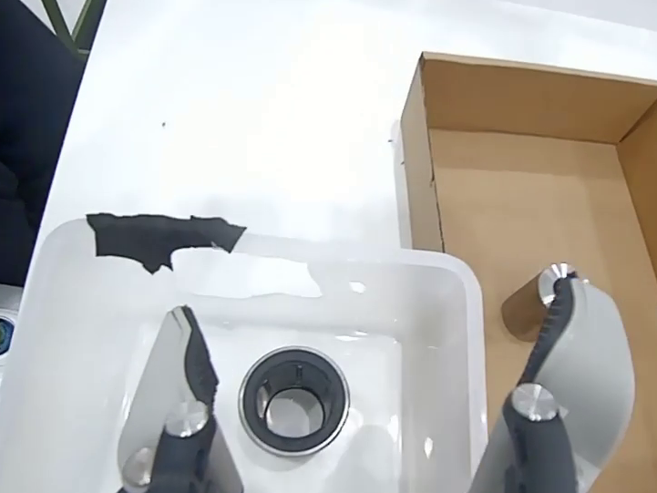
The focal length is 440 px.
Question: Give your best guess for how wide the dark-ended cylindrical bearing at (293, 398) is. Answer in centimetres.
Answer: 5.0 cm

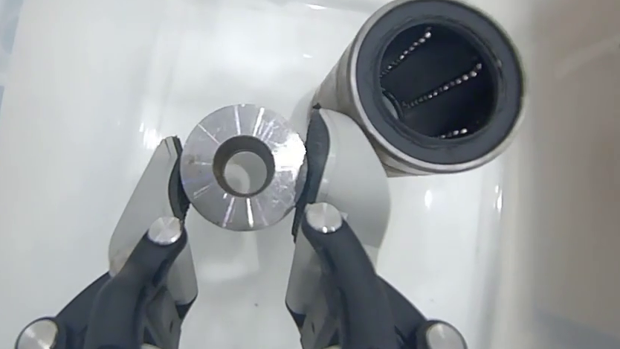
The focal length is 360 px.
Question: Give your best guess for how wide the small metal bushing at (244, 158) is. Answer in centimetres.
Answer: 3.8 cm

